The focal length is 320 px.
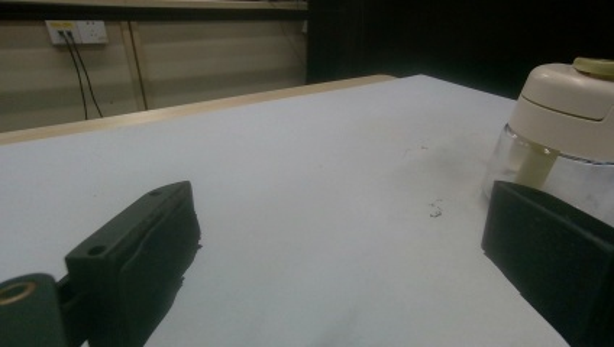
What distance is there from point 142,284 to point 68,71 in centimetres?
143.6

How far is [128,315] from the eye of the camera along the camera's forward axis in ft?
0.20

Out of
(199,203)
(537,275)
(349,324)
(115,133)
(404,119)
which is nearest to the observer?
(537,275)

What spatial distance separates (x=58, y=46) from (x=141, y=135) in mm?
1109

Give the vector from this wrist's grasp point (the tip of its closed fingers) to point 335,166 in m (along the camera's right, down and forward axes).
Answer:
(0.018, -0.014, 0.203)

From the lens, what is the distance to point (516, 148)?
0.24 m

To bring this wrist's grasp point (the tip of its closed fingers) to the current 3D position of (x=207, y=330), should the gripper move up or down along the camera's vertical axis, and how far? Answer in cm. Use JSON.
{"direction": "down", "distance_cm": 7.4}

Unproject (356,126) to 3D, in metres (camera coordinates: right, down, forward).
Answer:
(0.065, -0.062, 0.410)

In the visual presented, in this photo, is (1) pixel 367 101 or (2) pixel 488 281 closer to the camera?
(2) pixel 488 281

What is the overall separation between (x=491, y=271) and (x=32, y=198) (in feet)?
1.12

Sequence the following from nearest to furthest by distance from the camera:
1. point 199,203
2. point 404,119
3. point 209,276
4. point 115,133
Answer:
point 209,276 < point 199,203 < point 115,133 < point 404,119

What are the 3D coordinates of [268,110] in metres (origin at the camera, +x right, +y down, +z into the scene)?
(-0.053, -0.087, 0.434)

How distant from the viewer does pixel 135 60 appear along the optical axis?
1282 mm

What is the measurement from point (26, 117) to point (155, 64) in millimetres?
499

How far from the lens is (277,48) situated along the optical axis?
1653mm

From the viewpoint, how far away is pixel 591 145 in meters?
0.21

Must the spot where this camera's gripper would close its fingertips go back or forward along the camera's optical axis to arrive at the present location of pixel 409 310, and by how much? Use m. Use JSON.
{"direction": "forward", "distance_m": 0.067}

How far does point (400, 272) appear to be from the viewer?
205mm

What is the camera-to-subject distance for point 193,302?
17.5 cm

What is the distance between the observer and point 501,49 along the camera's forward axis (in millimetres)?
720

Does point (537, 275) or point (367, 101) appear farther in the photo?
point (367, 101)

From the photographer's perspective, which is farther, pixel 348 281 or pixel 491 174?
pixel 491 174

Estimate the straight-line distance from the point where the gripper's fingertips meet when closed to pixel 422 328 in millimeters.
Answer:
111

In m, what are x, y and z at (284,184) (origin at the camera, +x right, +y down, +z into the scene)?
(-0.020, 0.009, 0.283)

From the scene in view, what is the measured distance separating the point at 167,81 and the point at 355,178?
1356 mm

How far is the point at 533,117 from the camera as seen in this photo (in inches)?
8.98

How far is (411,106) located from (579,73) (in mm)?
282
